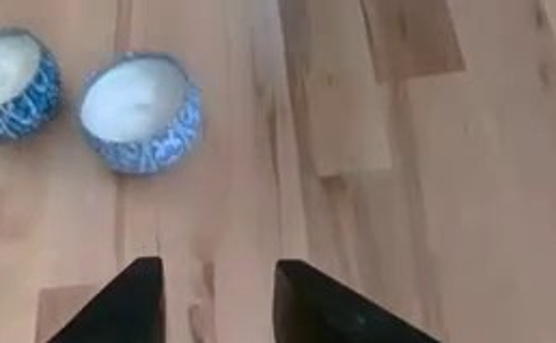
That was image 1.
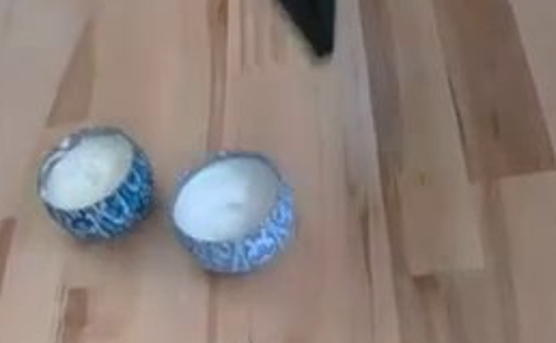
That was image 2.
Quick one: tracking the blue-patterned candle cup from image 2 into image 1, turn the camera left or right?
left
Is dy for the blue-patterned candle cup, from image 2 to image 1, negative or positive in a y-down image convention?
negative
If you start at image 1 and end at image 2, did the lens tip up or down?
up
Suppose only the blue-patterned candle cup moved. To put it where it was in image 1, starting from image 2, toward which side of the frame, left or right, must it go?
left
